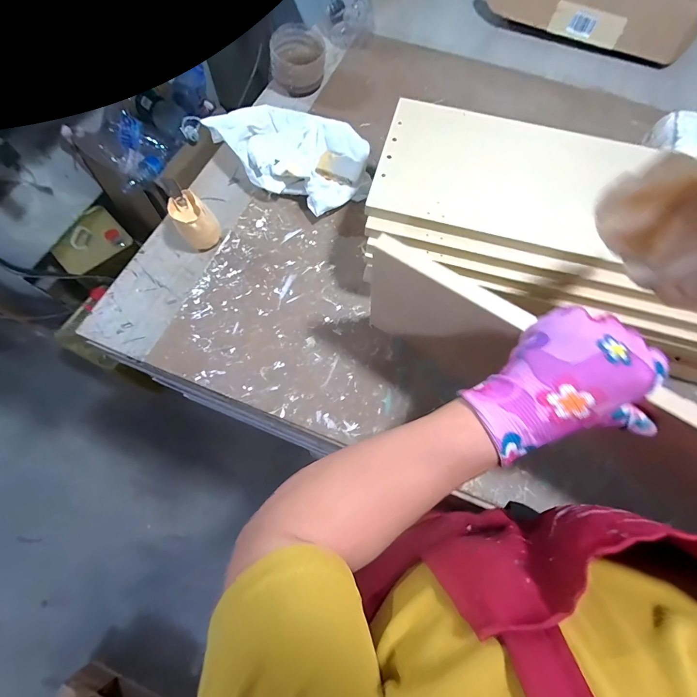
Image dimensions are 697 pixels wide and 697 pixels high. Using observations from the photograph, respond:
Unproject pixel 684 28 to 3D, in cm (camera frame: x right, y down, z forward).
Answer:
(67.7, -64.4, 69.1)

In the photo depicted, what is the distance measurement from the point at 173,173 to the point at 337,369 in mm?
1109

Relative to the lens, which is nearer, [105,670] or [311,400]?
[311,400]

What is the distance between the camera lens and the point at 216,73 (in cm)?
163.2

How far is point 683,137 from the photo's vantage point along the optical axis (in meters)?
0.51

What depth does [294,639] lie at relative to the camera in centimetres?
15.5

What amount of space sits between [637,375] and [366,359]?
0.968ft

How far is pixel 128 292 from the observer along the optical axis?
50.9 centimetres

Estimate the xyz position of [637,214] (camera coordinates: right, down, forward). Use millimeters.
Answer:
(207, -96, 245)

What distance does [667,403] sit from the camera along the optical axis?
25.4 cm

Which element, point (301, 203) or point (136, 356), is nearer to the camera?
point (136, 356)

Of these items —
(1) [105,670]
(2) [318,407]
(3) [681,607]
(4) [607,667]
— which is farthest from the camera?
(1) [105,670]

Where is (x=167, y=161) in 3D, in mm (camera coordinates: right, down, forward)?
(-620, -642, 1177)

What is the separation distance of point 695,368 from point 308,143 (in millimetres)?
656

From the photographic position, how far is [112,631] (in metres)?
1.12

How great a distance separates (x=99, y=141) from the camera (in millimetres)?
1201

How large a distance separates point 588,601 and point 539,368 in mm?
138

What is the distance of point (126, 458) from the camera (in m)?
1.29

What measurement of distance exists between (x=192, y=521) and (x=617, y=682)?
4.677 ft

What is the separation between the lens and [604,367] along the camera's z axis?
0.23 m

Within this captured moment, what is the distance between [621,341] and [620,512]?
4.41 inches

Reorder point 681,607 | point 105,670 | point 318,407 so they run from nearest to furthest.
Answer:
point 681,607 → point 318,407 → point 105,670
